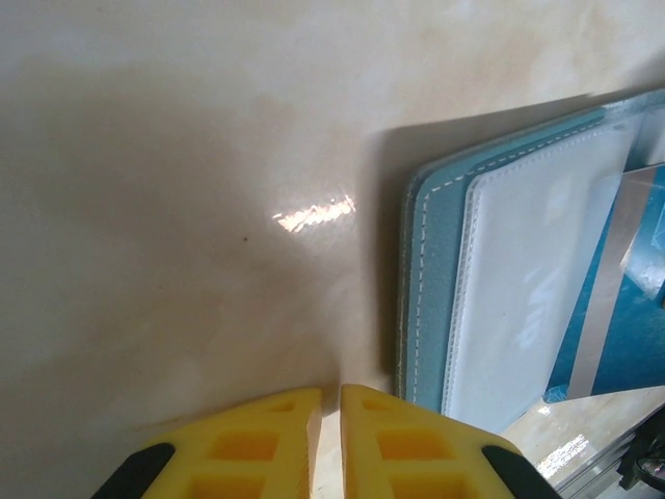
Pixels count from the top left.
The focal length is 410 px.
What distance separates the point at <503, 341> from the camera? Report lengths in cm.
10.2 centimeters or so.

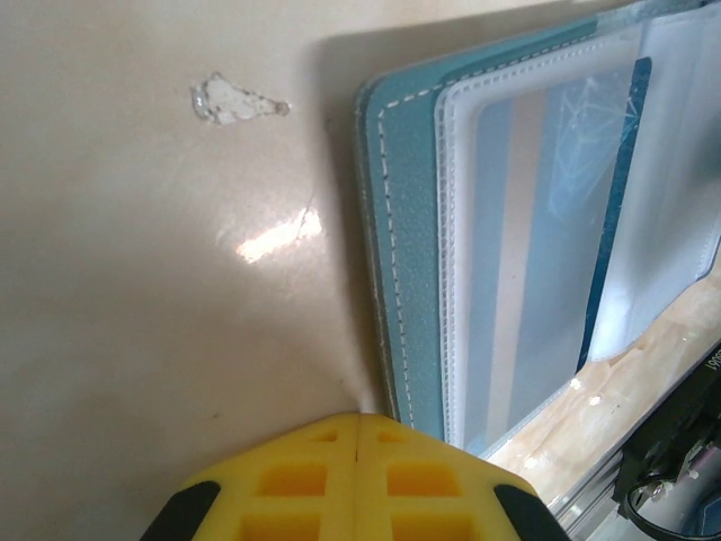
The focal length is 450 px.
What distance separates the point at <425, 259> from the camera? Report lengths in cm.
7.2 centimeters or so.

